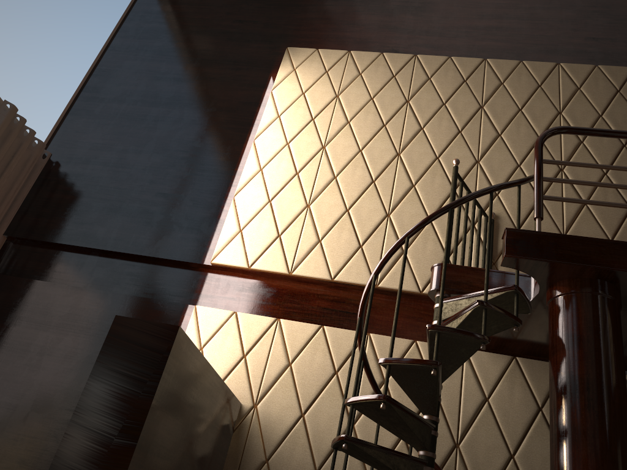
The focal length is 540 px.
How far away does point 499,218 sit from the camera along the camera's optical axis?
3859 mm

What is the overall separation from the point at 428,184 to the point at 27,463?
3.25m

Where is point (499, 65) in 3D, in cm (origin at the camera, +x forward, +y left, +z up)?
(468, -161, 146)

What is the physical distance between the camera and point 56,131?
485 centimetres

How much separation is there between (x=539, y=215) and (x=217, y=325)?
6.97 ft

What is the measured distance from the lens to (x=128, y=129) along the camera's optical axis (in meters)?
4.77

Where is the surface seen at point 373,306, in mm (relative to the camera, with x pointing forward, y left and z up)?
(3706, -412, -487)

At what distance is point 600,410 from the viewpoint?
2.22 m

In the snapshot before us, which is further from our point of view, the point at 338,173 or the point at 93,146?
the point at 93,146

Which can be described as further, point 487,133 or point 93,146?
point 93,146

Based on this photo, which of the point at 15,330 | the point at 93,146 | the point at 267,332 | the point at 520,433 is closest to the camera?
the point at 520,433

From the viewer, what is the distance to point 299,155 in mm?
4366

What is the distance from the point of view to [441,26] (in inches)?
200

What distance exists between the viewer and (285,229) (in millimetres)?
4011

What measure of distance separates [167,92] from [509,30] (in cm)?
318

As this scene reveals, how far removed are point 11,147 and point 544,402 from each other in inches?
168

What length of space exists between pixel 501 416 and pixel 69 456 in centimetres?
230

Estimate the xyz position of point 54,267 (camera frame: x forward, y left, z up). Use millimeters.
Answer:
(4148, 1976, -250)

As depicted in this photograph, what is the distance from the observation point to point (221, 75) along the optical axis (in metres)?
5.03

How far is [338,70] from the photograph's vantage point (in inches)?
192

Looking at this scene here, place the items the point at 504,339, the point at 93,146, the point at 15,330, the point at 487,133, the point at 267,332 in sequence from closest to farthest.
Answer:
1. the point at 504,339
2. the point at 267,332
3. the point at 15,330
4. the point at 487,133
5. the point at 93,146

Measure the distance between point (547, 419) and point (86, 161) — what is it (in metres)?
3.98
